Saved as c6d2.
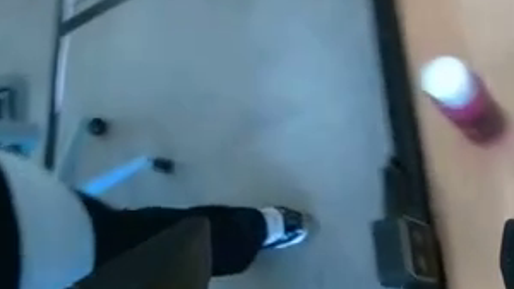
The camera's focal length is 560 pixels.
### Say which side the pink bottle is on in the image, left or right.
right

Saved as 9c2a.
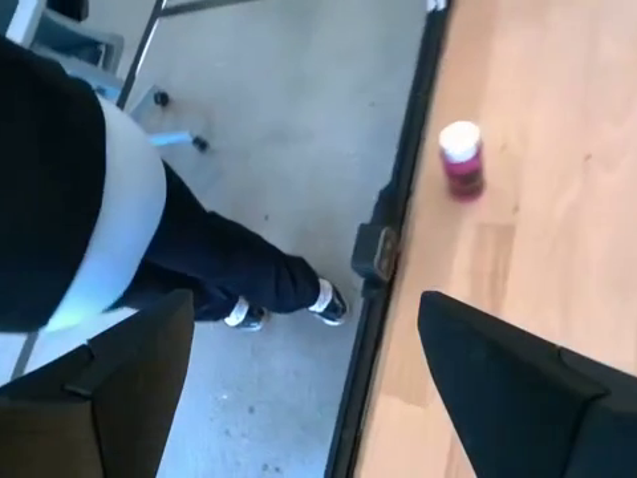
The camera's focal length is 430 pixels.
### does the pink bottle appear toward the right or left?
right

